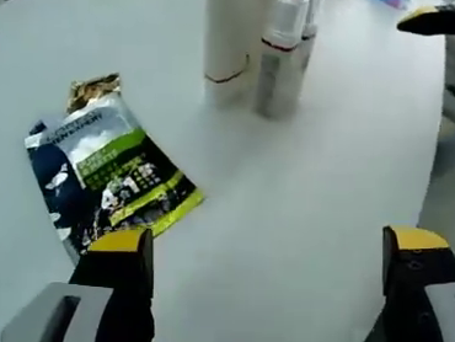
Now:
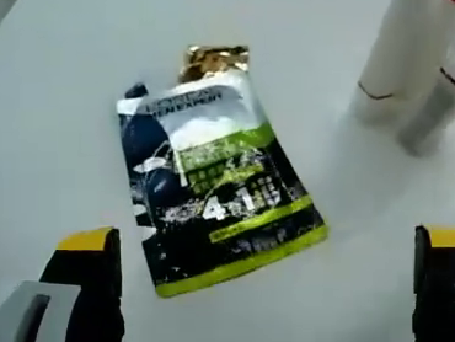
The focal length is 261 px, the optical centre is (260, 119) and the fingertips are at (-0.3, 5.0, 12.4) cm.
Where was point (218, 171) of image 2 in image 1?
[108, 170]
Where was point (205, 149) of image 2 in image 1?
[95, 157]
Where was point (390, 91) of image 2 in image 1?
[233, 73]
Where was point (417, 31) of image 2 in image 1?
[234, 16]
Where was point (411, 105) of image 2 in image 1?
[253, 78]
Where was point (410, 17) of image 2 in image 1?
[225, 8]
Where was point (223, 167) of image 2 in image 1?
[111, 167]
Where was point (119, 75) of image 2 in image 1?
[23, 119]
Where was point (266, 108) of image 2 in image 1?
[137, 116]
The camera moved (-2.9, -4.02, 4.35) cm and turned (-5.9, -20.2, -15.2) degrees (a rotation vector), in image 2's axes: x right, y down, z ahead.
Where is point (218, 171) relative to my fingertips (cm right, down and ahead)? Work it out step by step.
In image 1: (108, 170)
Lens distortion: significant, but it mostly cancels in the depth
With the camera's turn undone = (108, 170) rotated by (5.9, 20.2, 15.2) degrees = (210, 113)
Parallax in y = 113 - 171 = -58 px
Pixels from centre = 113 - 119 = -6 px
Depth = (focal length * move down - pixels from centre * move ahead) / parallax = (261 * (-4.02) - (-6) * 4.35) / (-58) = (-1049.22 - (-26.1)) / (-58) = -1023.12 / (-58) = 17.6 cm
Right of the camera = (x - centre x) * depth / focal length = (218 - 260) * 17.6 / 261 = -2.8 cm
Down from the camera = (y - centre y) * depth / focal length = (171 - 119) * 17.6 / 261 = 3.5 cm
Offset = (right, down, depth) - fingertips = (-2.8, 3.5, 17.6) - (-0.3, 5.0, 12.4) = (-2.5, -1.5, 5.2) cm
Between the fingers? no
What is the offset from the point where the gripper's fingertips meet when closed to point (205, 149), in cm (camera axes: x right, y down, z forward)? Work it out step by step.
In image 1: (95, 157)
Lens distortion: significant, but it mostly cancels in the depth
With the camera's turn undone = (95, 157) rotated by (5.9, 20.2, 15.2) degrees = (203, 99)
Parallax in y = 99 - 149 = -50 px
Pixels from centre = 99 - 119 = -20 px
Depth = (focal length * move down - pixels from centre * move ahead) / parallax = (261 * (-4.02) - (-20) * 4.35) / (-50) = (-1049.22 - (-87)) / (-50) = -962.22 / (-50) = 19.2 cm
Right of the camera = (x - centre x) * depth / focal length = (205 - 260) * 19.2 / 261 = -4.0 cm
Down from the camera = (y - centre y) * depth / focal length = (149 - 119) * 19.2 / 261 = 2.2 cm
Offset = (right, down, depth) - fingertips = (-4.0, 2.2, 19.2) - (-0.3, 5.0, 12.4) = (-3.7, -2.8, 6.8) cm
Between the fingers? no
